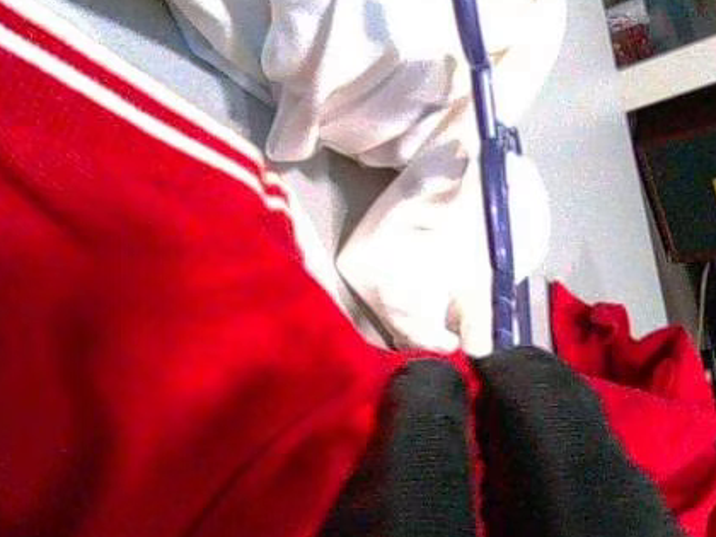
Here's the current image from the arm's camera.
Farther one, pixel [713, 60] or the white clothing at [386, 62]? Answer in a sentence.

Of pixel [713, 60] and the white clothing at [386, 62], the one with the larger depth is pixel [713, 60].

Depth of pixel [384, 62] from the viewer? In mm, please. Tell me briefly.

The depth of pixel [384, 62] is 163 millimetres.

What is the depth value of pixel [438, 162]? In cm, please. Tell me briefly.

The depth of pixel [438, 162] is 19.5 centimetres.

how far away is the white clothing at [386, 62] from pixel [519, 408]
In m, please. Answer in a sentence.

The direct distance between pixel [519, 408] and the white clothing at [386, 62] works out to 0.110 metres.

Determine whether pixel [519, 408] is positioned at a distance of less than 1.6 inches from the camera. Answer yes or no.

no

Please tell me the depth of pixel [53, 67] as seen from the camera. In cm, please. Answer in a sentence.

Relative to the camera, pixel [53, 67] sits at a depth of 13.3 centimetres.

